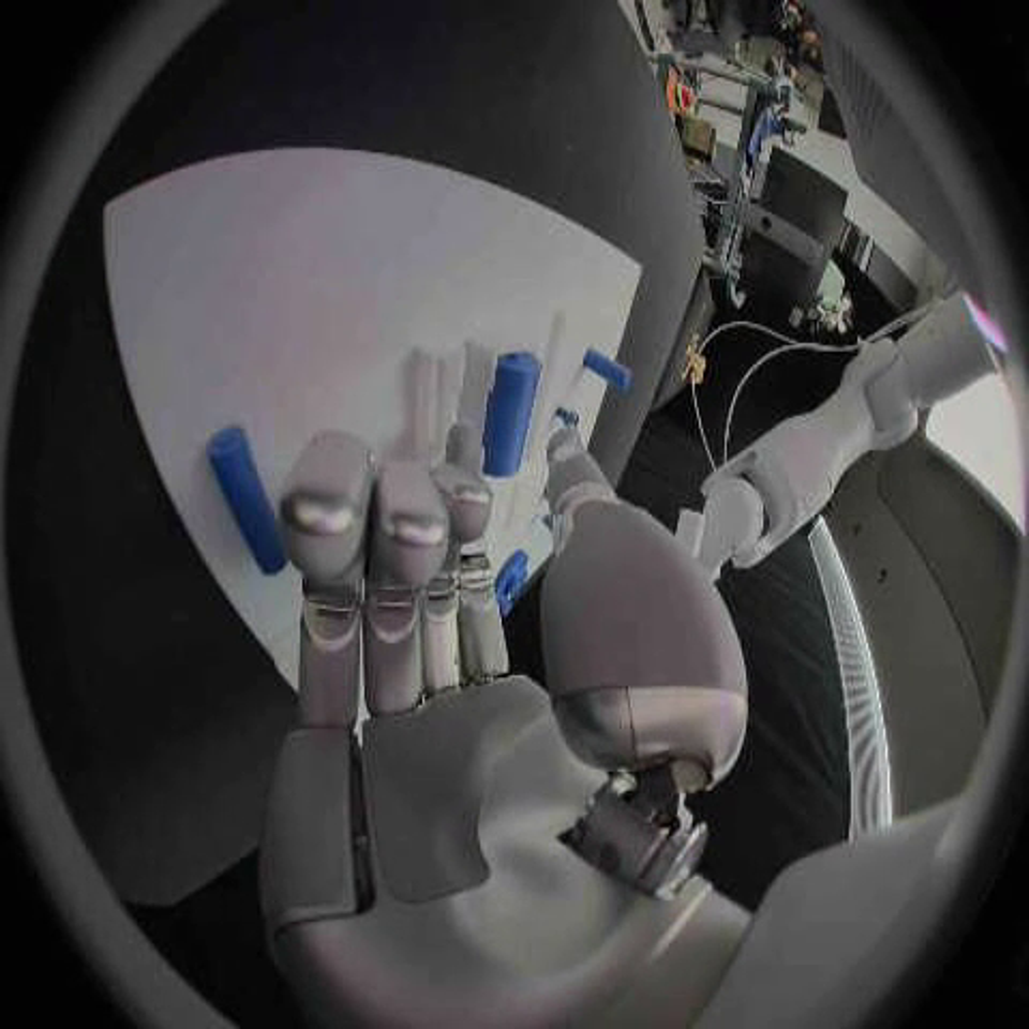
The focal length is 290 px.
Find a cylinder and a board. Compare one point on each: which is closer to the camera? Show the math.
Cylinder: pixel (513, 412), depth ≈ 15.1 cm
Board: pixel (281, 277), depth ≈ 6.3 cm
Comparison: 6.3 < 15.1
Closer: board
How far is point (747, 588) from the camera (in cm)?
125.6
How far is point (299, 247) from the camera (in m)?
0.062
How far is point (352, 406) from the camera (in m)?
0.108
